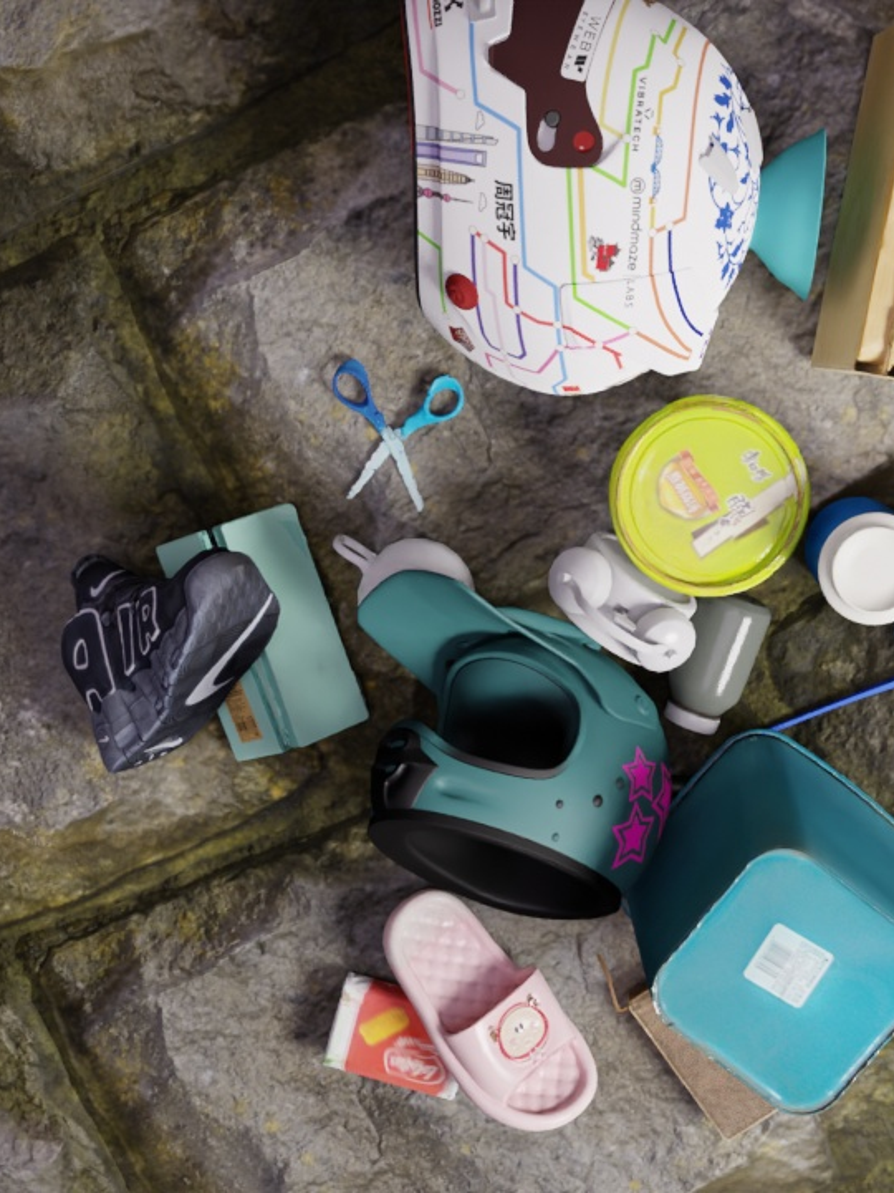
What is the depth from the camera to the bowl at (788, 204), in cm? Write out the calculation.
Opposite edges: (821, 130), (799, 297)
Real size across the line of sight ~ 12.2 cm
Size in the image = sqrt((821 - 799)**2 + (297 - 130)**2) = 168 px
Focal length ~ 1520 px
Depth = focal length * real size / size in the image = 1520 * 12.2 / 168 = 110.4 cm
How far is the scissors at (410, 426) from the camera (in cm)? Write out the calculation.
Opposite edges: (351, 357), (351, 499)
Real size across the line of sight ~ 11.1 cm
Size in the image = 499 - 357 = 142 px
Depth = focal length * real size / size in the image = 1520 * 11.1 / 142 = 118.8 cm
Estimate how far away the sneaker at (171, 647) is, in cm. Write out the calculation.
Opposite edges: (110, 560), (112, 773)
Real size across the line of sight ~ 16.1 cm
Size in the image = sqrt((112 - 110)**2 + (773 - 560)**2) = 213 px
Depth = focal length * real size / size in the image = 1520 * 16.1 / 213 = 114.9 cm
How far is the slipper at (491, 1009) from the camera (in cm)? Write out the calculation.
Opposite edges: (414, 893), (566, 1125)
Real size across the line of sight ~ 22.1 cm
Size in the image = sqrt((566 - 414)**2 + (1125 - 893)**2) = 277 px
Depth = focal length * real size / size in the image = 1520 * 22.1 / 277 = 121.3 cm
